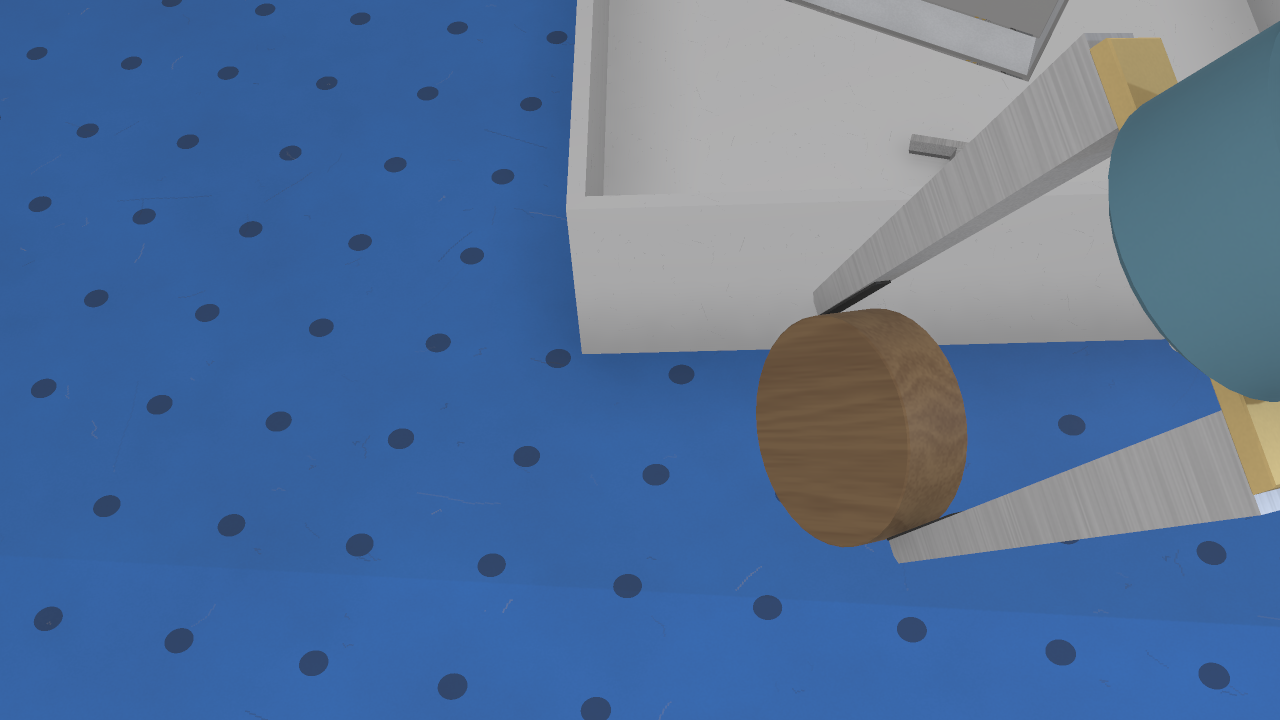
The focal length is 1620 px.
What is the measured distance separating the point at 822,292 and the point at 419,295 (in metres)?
0.241

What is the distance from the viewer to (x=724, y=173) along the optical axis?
670 mm

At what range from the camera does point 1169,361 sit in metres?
0.596

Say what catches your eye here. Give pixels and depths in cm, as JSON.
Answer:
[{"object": "cylinder", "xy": [860, 426], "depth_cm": 41.9}]

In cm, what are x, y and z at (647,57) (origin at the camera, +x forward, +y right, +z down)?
(72.2, 0.3, -13.5)

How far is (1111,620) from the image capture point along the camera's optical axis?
0.526m

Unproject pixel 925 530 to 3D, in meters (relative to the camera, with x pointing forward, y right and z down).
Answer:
(0.413, 0.073, 0.043)

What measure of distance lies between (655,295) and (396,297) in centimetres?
11.2

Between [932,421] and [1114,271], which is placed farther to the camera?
[1114,271]

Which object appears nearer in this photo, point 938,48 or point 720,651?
point 720,651

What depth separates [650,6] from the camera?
747 millimetres

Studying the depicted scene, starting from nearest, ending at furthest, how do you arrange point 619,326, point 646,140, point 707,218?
point 707,218, point 619,326, point 646,140

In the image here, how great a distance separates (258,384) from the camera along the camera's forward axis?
2.000ft

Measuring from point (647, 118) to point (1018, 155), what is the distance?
1.119 ft

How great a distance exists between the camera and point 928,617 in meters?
0.530

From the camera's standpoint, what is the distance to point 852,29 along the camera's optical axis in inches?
28.69

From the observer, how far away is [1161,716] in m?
0.502

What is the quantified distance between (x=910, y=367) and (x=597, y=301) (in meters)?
0.199
